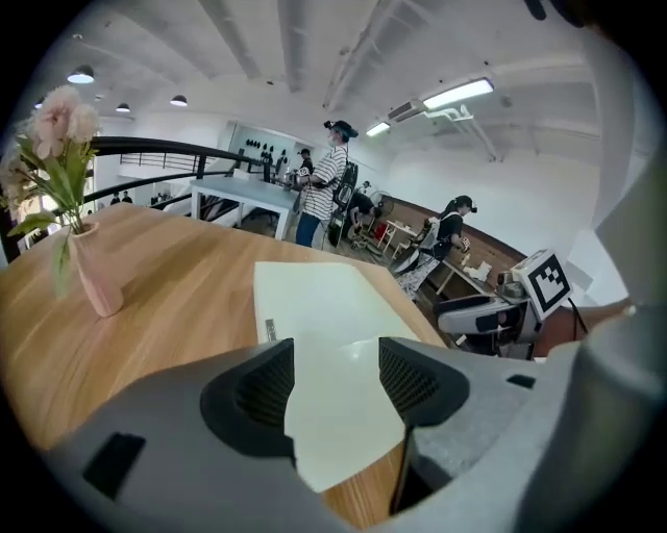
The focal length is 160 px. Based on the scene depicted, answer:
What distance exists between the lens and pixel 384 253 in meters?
3.737

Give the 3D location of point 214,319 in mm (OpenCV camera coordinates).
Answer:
(-192, 88, 203)

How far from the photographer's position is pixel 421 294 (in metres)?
2.531

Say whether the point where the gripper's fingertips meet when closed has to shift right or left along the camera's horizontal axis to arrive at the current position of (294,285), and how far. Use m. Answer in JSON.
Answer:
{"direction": "left", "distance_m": 0.079}

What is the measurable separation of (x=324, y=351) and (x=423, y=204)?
4.341m

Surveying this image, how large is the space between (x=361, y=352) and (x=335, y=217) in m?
1.308

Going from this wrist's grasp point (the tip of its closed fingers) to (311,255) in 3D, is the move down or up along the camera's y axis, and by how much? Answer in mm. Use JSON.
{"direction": "up", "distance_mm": 79}

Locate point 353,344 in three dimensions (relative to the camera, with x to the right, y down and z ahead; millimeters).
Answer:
(24, 111, 200)

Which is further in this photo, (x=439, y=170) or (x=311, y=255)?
(x=439, y=170)

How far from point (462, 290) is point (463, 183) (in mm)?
2193

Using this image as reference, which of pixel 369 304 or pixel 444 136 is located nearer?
pixel 369 304

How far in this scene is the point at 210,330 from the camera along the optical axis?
0.184m

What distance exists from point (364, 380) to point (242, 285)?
10.79 inches

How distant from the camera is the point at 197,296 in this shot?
0.219 meters

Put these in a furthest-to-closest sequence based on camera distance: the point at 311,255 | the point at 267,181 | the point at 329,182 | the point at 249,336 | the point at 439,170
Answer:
the point at 439,170, the point at 267,181, the point at 329,182, the point at 311,255, the point at 249,336

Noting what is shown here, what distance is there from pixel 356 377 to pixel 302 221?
1405mm

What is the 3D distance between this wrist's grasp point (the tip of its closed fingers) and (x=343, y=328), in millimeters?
116

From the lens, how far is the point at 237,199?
96.6 cm

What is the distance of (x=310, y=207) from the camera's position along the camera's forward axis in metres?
1.335

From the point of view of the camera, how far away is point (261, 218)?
9.291 ft

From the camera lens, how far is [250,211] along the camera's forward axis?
259.4 cm

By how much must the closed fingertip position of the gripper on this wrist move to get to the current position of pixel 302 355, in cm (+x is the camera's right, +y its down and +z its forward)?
(-4.6, 5.2, 5.1)

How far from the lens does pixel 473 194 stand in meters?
2.300

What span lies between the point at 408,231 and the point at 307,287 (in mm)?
3533

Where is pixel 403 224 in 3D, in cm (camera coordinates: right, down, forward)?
(171.8, -98.4, 373.9)

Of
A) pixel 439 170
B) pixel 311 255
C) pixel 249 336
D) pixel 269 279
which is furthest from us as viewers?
pixel 439 170
